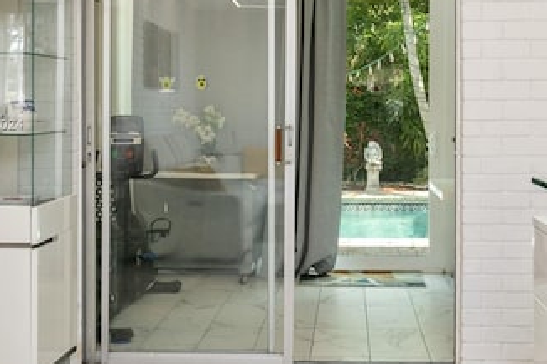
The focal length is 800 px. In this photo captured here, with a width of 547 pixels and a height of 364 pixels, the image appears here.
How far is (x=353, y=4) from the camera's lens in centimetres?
450

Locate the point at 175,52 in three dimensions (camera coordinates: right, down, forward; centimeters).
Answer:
(-51, -68, 425)

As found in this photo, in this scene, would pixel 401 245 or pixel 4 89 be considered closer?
pixel 4 89

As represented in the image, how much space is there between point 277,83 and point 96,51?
3.19 feet

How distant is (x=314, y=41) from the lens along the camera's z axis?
14.8ft

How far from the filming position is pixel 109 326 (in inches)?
175

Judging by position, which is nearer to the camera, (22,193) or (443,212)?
(22,193)

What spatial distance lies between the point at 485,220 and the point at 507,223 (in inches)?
4.4

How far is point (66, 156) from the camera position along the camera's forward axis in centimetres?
419

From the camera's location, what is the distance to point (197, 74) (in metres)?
4.24

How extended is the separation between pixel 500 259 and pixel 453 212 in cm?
48

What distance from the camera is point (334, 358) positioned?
431 cm

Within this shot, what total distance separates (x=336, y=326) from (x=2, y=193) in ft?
6.33

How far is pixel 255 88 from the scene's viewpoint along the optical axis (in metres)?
4.23

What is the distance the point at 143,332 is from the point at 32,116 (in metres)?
1.31

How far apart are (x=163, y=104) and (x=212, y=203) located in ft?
1.91

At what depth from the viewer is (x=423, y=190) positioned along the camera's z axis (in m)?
4.62

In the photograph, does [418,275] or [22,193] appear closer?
[22,193]

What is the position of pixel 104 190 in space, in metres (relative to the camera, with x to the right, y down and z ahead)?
(-0.89, 0.04, 4.36)

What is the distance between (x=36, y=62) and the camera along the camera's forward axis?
12.7ft

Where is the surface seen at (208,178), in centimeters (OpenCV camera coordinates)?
(-34, -2, 430)
